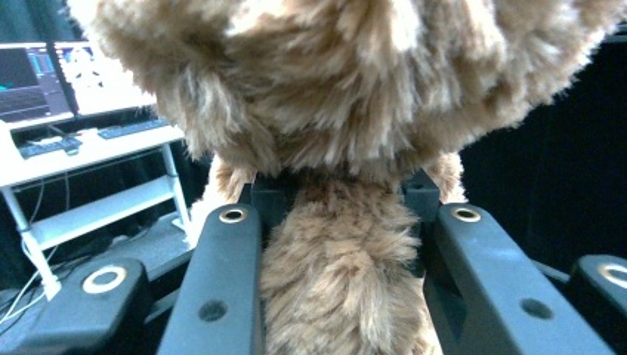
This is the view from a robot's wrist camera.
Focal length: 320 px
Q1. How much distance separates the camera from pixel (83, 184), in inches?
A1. The depth of pixel (83, 184) is 68.9 in.

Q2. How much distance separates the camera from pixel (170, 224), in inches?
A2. The depth of pixel (170, 224) is 86.3 in.

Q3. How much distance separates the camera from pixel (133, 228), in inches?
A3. The depth of pixel (133, 228) is 82.9 in.

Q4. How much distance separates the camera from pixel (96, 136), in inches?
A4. The depth of pixel (96, 136) is 61.8 in.

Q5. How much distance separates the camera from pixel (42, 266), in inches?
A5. The depth of pixel (42, 266) is 60.5 in.

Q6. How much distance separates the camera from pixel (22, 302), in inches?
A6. The depth of pixel (22, 302) is 61.8 in.

